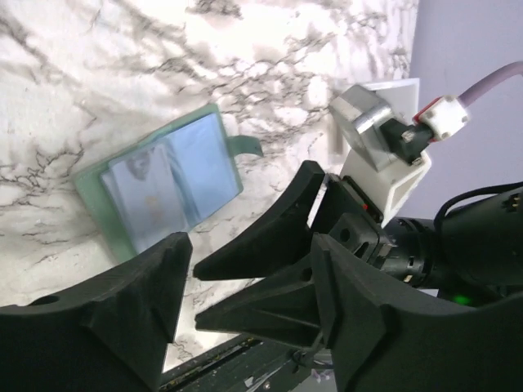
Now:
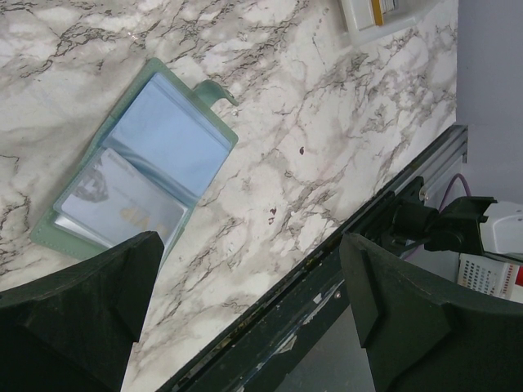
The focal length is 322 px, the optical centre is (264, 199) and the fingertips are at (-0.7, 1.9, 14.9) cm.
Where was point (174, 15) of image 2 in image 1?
[236, 86]
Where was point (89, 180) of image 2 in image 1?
[140, 158]
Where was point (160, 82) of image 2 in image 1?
[213, 120]
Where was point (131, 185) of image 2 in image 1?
[163, 180]
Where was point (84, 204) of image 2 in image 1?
[127, 175]
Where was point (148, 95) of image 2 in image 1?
[202, 124]
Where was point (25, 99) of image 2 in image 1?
[125, 83]
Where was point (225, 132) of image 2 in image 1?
[237, 179]
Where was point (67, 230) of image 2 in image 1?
[105, 188]
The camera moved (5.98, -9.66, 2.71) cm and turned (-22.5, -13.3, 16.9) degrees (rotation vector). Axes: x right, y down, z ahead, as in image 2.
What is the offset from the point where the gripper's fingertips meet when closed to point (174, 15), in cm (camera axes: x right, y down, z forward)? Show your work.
Match in image 1: (236, 86)
Lens distortion: small
Without the rotation = (236, 86) rotated by (22.5, 13.3, -16.9) degrees = (252, -80)
Parallax in y = -80 − 15 = -95 px
Pixels from centre = -80 − 199 = -279 px
Depth = (focal length × move down − pixels from centre × move ahead) / parallax = (322 × (-9.66) − (-279) × 2.71) / (-95) = (-3110.52 − (-756.09)) / (-95) = -2354.43 / (-95) = 24.8 cm
Right of the camera ≈ -7.0 cm
Down from the camera ≈ -14.5 cm
Offset = (right, down, depth) − fingertips = (-7.0, -14.5, 24.8) − (-0.7, 1.9, 14.9) = (-6.3, -16.4, 9.9) cm
Between the fingers? no
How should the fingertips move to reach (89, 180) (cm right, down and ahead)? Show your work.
Match in image 1: (140, 158)
Lens distortion: small
Without the rotation = (140, 158) rotated by (22.5, 13.3, -16.9) degrees = (185, 56)
Parallax in y = 56 − 180 = -124 px
Pixels from centre = 56 − 199 = -143 px
Depth = (focal length × move down − pixels from centre × move ahead) / parallax = (322 × (-9.66) − (-143) × 2.71) / (-124) = (-3110.52 − (-387.53)) / (-124) = -2722.99 / (-124) = 22.0 cm
Right of the camera = (x − centre x) × depth / focal length = (89 − 264) × 22.0 / 322 = -12.0 cm
Down from the camera = (y − centre y) × depth / focal length = (180 − 199) × 22.0 / 322 = -1.3 cm
Offset = (right, down, depth) − fingertips = (-12.0, -1.3, 22.0) − (-0.7, 1.9, 14.9) = (-11.3, -3.2, 7.1) cm
Between the fingers? no
